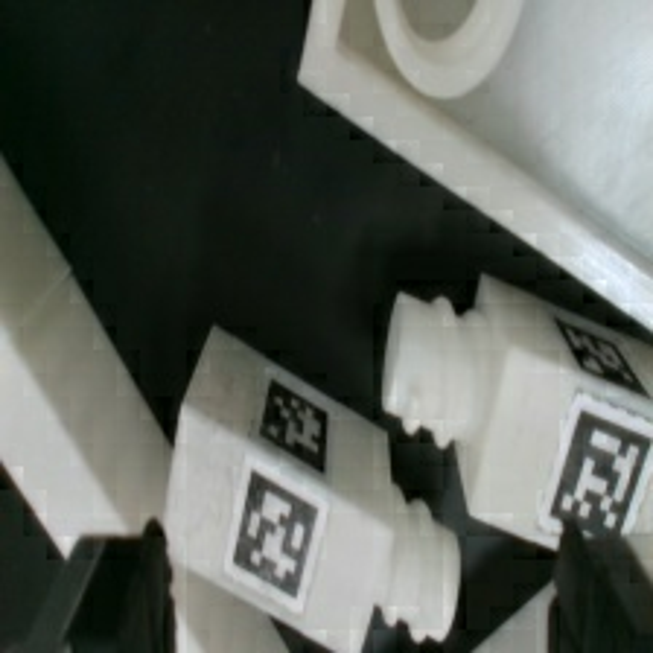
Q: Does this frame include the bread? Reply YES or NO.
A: NO
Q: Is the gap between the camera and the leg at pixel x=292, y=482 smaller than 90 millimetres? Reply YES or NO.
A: NO
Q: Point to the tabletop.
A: x=412, y=208
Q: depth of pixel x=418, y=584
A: roughly 143 millimetres
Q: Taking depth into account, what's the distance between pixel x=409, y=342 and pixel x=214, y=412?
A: roughly 56 millimetres
